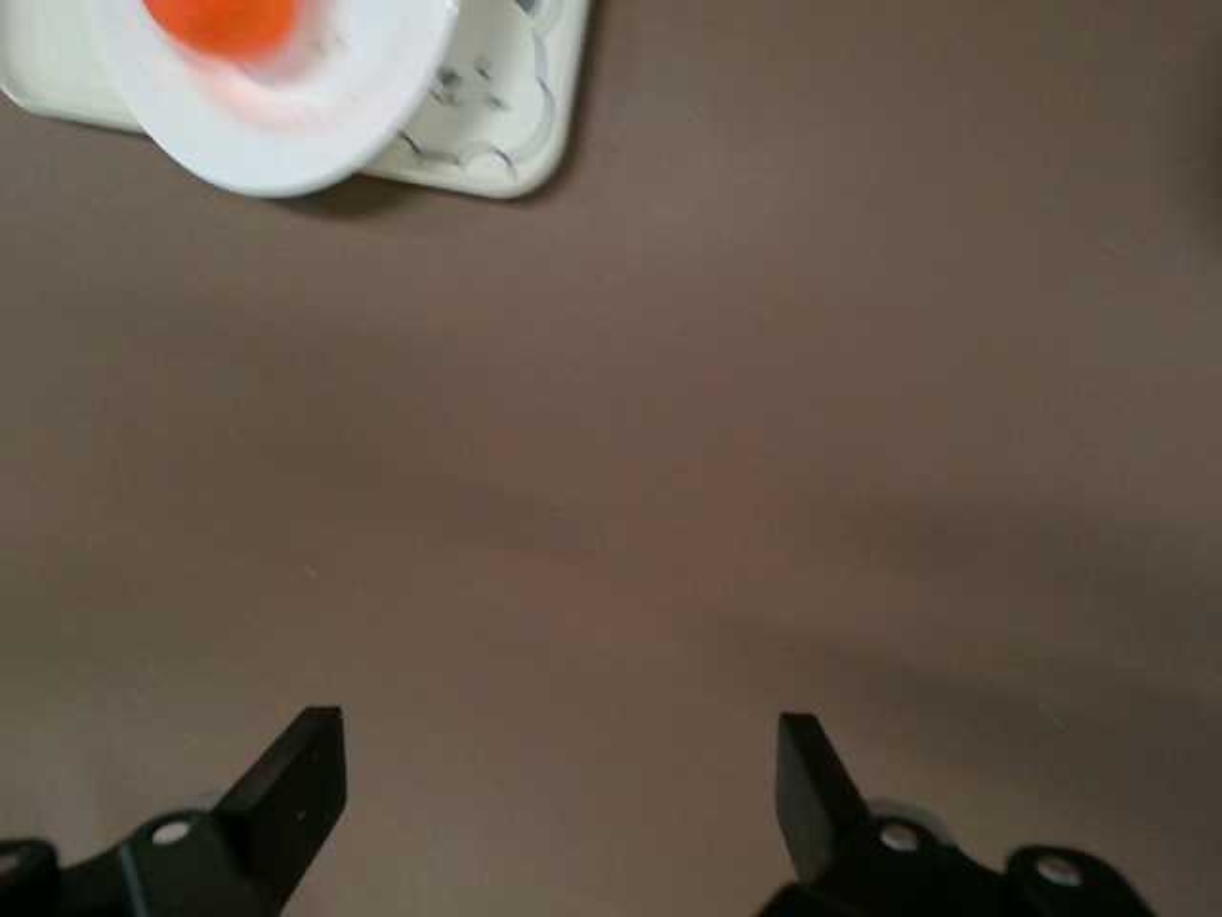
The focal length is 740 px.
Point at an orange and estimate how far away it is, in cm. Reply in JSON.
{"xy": [239, 29], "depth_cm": 37.6}
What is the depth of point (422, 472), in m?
0.423
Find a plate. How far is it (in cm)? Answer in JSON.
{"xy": [281, 125], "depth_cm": 40.2}
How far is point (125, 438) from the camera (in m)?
0.487
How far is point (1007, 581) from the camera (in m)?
0.342
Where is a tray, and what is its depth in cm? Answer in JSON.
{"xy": [485, 134], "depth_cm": 37.3}
